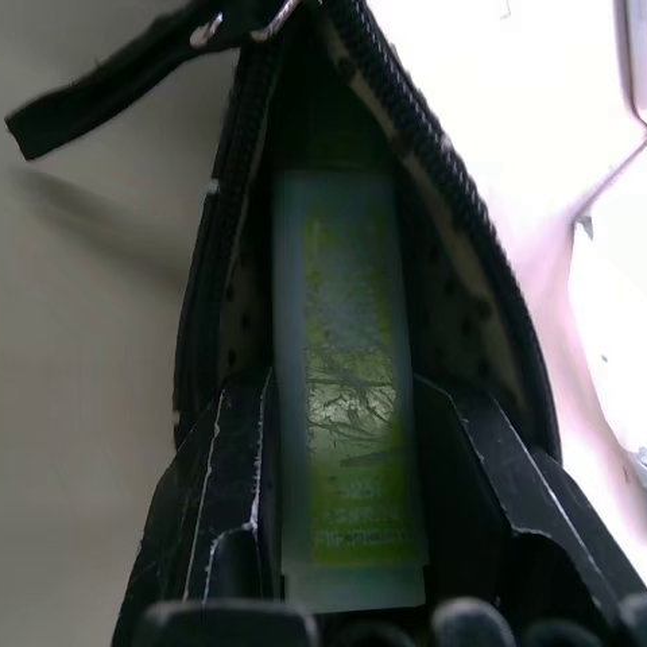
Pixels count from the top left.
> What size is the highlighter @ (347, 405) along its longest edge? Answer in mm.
About 71 mm, I think.
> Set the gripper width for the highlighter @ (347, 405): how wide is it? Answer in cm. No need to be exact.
It's about 2 cm across.
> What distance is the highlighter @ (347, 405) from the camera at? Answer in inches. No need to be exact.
Depth: 3 in.
